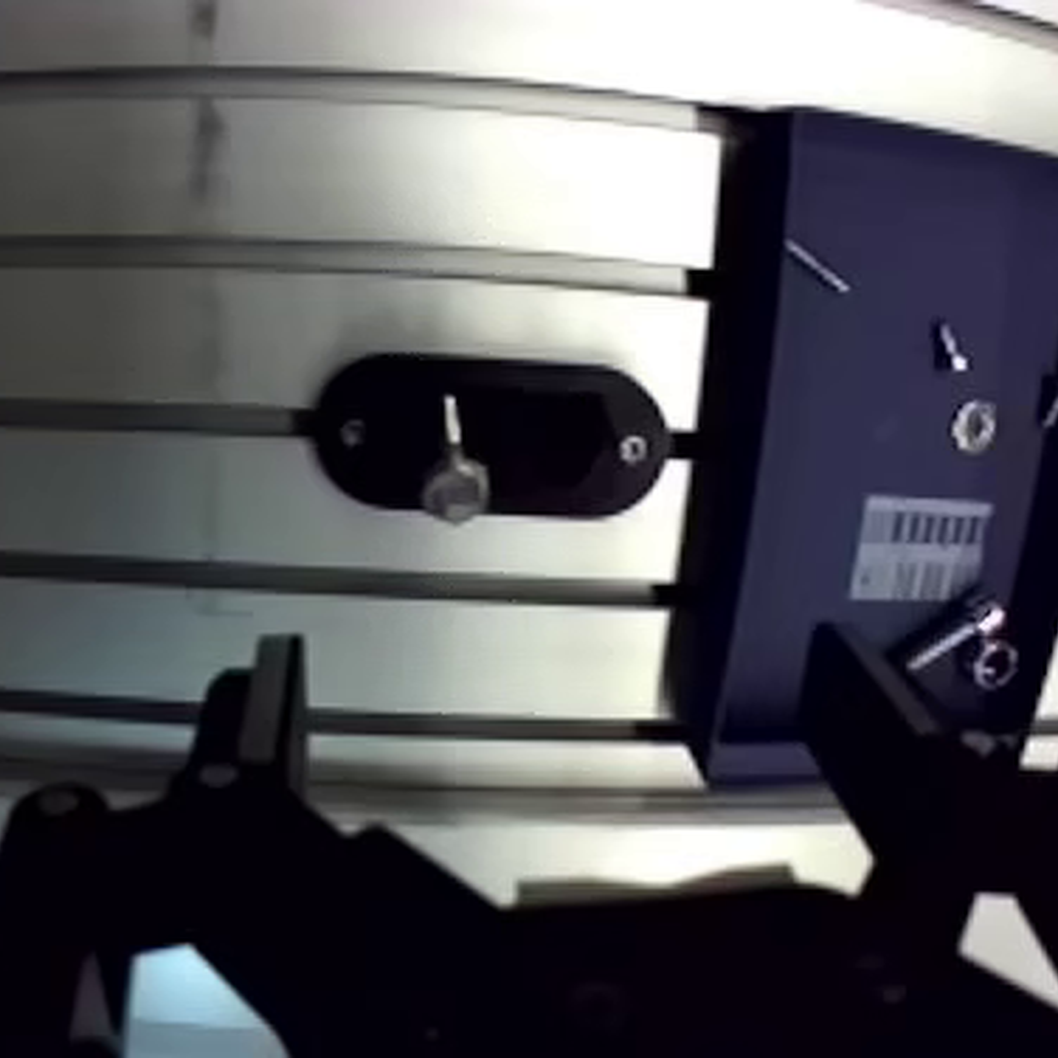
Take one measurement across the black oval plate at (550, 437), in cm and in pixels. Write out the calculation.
Actual span ≈ 11.3 cm
Edge pixels: (293, 427), (670, 451)
Span in the image = √((670 − 293)² + (451 − 427)²) = 378 px
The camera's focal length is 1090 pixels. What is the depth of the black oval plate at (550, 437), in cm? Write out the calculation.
Depth = focal length × actual span / span in the image = 1090 × 11.3 / 378 = 32.6 cm
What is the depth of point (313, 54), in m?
0.28
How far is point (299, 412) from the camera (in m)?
0.32
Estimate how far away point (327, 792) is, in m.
0.37
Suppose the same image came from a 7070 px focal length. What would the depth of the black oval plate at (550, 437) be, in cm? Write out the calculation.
Depth = focal length × actual span / span in the image = 7070 × 11.3 / 378 = 211.4 cm
